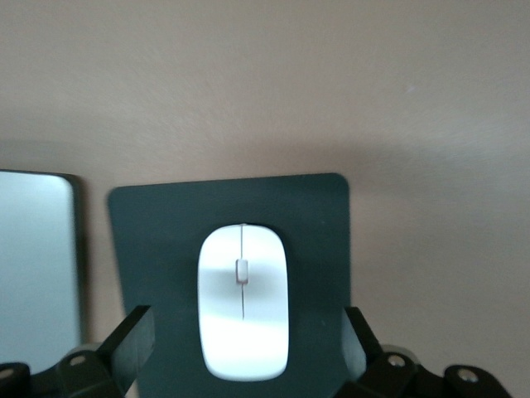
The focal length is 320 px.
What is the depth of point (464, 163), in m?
0.203
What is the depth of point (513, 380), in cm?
23.0
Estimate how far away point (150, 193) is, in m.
0.204
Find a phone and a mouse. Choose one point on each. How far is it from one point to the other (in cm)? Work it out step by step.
Phone: pixel (41, 231), depth ≈ 20.0 cm
Mouse: pixel (242, 274), depth ≈ 19.2 cm
Offset across the image ≈ 12.9 cm
Depth offset = 20.0 − 19.2 = 0.8 cm
Total distance = √(offset across the image² + depth offset²) = √(12.9² + 0.8²) = 12.9 cm
